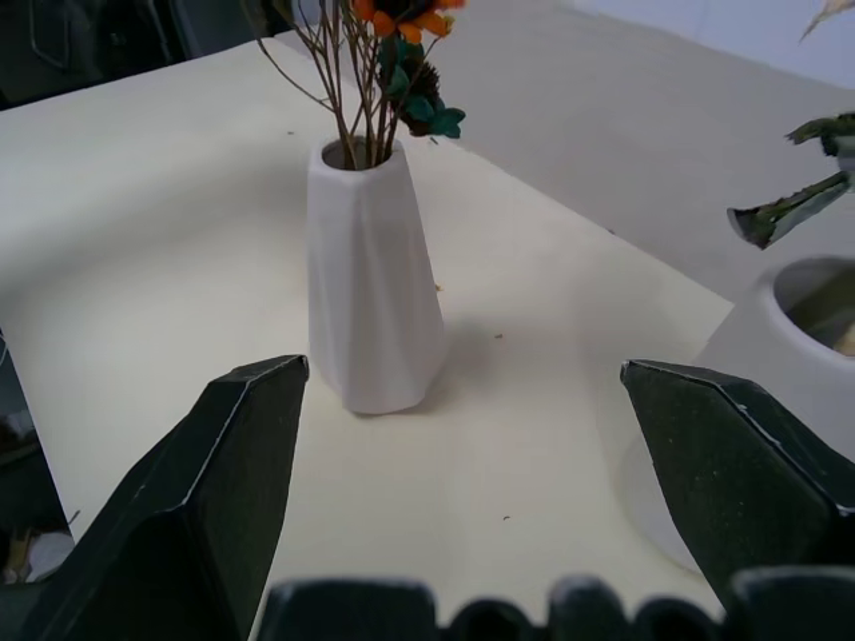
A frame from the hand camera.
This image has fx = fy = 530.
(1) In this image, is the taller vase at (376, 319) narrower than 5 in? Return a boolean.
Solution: True
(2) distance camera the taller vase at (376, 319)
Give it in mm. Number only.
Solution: 253
